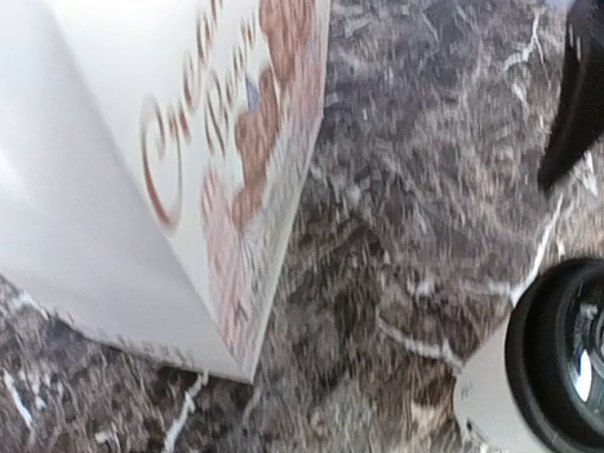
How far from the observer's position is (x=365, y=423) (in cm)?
22.7

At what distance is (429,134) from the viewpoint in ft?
1.092

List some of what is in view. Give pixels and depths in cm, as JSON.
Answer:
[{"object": "cup", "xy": [590, 364], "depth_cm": 12.3}]

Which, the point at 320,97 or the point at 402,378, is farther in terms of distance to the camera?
the point at 320,97

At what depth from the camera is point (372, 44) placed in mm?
388

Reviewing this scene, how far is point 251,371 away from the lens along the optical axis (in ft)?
0.743

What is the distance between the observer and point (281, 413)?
0.755 feet

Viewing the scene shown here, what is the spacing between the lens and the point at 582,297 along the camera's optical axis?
0.138m

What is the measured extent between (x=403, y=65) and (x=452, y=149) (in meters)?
0.102

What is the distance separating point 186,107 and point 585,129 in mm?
129

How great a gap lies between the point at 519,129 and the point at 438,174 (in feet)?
0.330

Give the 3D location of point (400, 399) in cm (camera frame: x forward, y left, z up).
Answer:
(23.4, -5.6, -9.8)

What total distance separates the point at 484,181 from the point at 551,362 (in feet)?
0.679

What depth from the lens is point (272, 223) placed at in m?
0.225

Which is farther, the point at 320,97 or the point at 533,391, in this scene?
the point at 320,97

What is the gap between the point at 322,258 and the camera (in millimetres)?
278

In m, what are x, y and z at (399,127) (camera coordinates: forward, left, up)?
(0.336, -0.076, 0.078)
